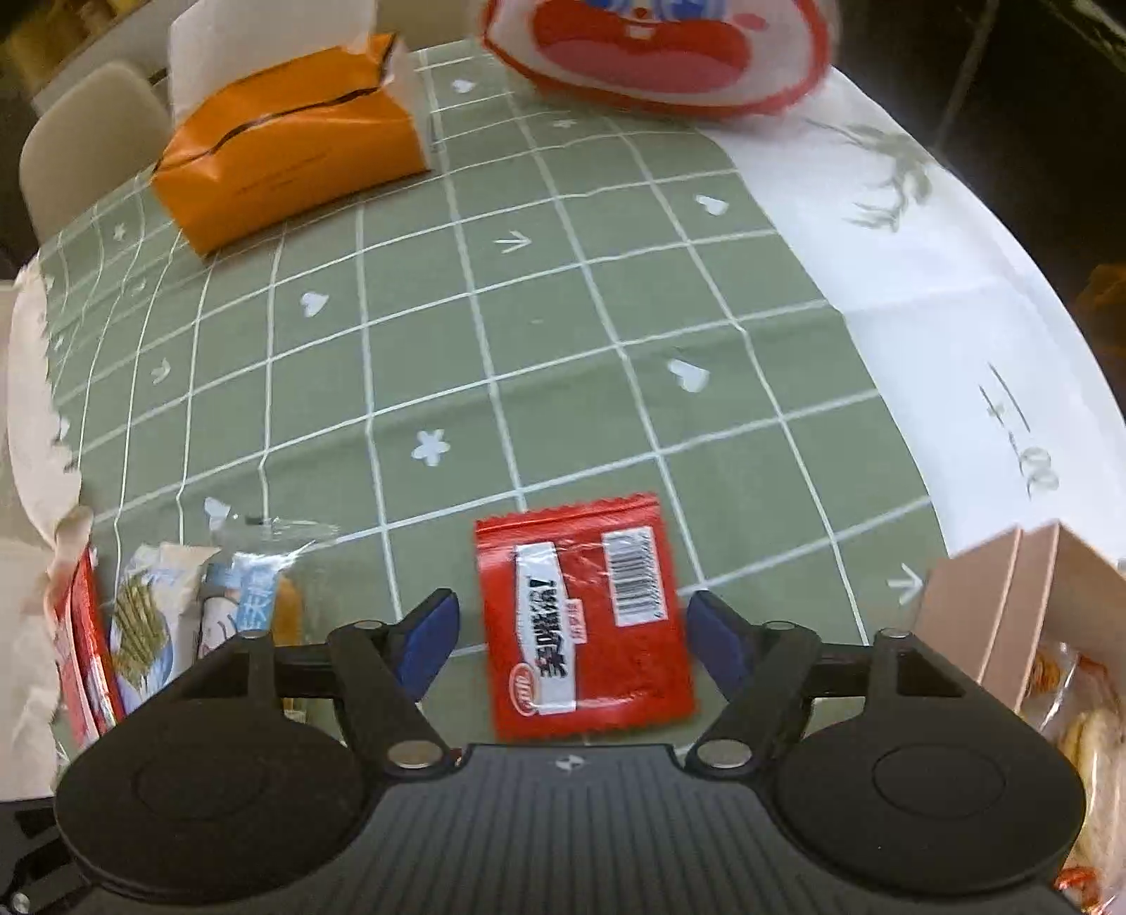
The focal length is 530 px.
[request] how far away is the orange tissue box from the camera in this shot
No need to be exact.
[reply] Roughly 21 centimetres.
[request] how far away is the red foil sachet near x=584, y=627 from the camera in this shot
No need to be exact.
[reply] Roughly 15 centimetres.
[request] how wide the red foil sachet near x=584, y=627 is? No need to be exact.
[reply] Roughly 6 centimetres.
